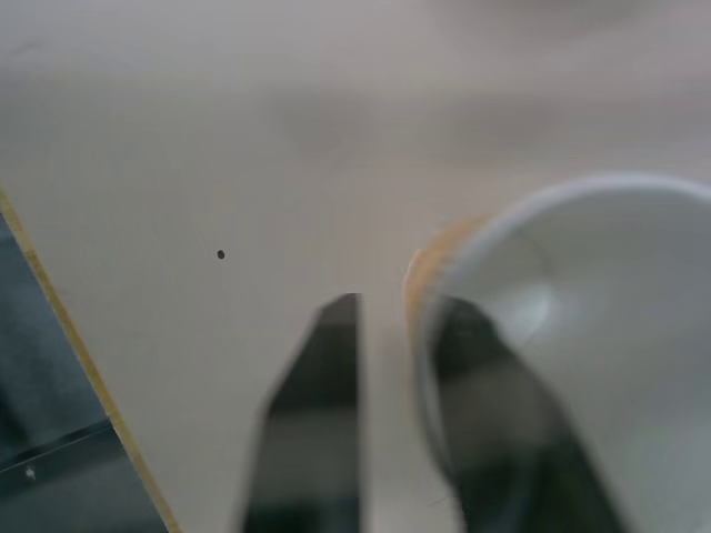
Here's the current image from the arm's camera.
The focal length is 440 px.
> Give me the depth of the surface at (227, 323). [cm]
17.4 cm.
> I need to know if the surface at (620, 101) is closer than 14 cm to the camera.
No.
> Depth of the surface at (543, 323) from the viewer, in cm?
14.9 cm.
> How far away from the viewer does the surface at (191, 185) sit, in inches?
6.3 in.
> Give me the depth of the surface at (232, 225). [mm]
166 mm.
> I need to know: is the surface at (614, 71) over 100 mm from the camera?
Yes.
